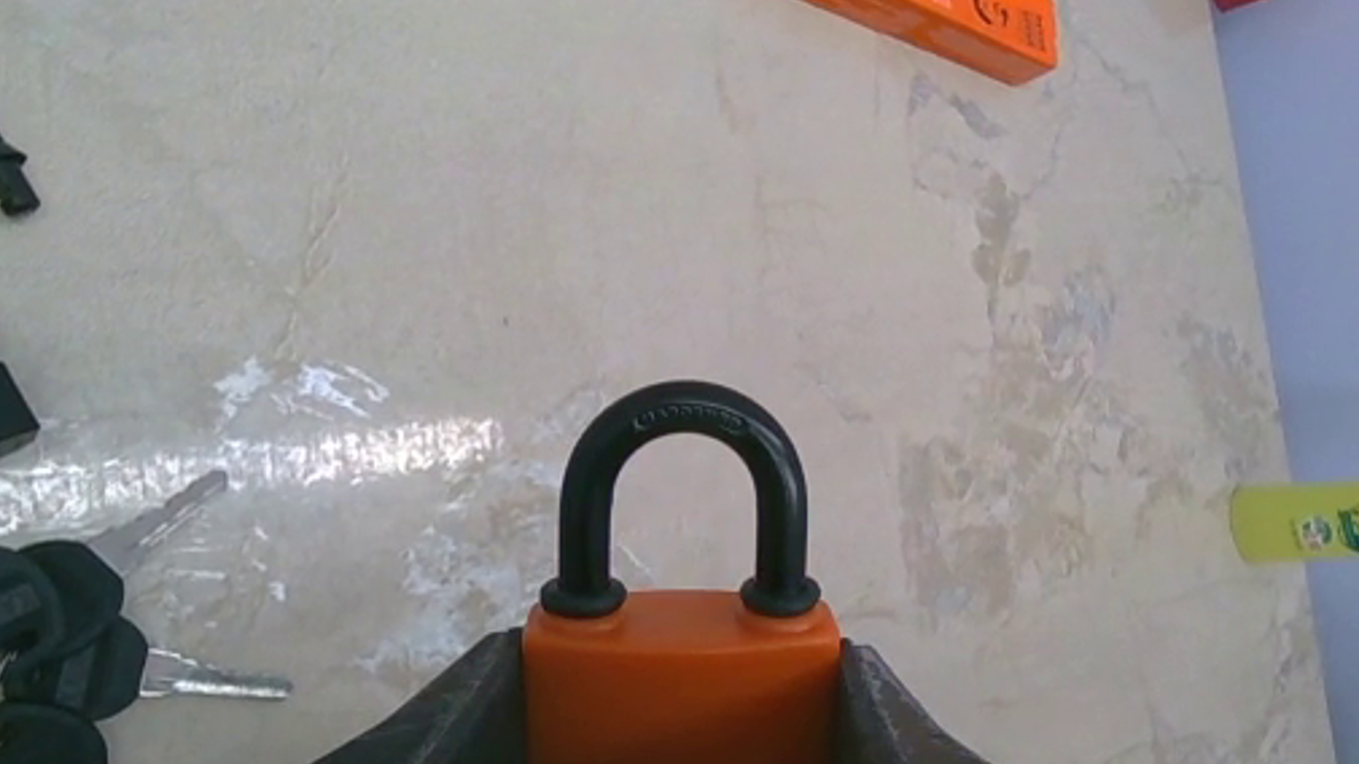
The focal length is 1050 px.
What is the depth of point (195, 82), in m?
0.273
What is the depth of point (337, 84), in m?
0.298
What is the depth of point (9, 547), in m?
0.222
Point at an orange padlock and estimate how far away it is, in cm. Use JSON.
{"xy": [682, 703], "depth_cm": 13.3}
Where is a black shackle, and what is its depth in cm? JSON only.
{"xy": [711, 412], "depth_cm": 13.1}
